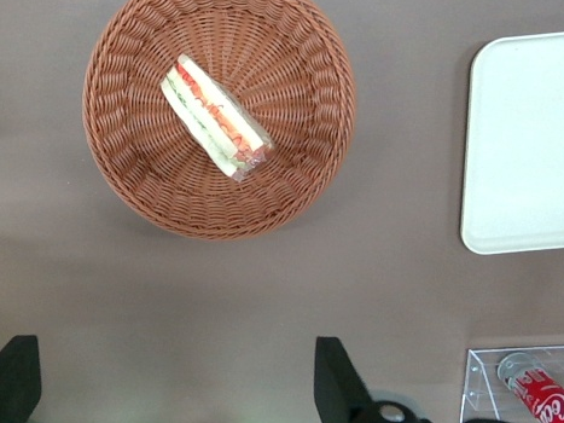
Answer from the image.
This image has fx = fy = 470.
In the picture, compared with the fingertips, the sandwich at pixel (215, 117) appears higher.
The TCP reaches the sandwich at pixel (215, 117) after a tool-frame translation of 0.01 m right, 0.08 m up and 0.32 m forward.
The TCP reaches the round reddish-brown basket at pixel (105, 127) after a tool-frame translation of 0.11 m left, 0.07 m up and 0.38 m forward.
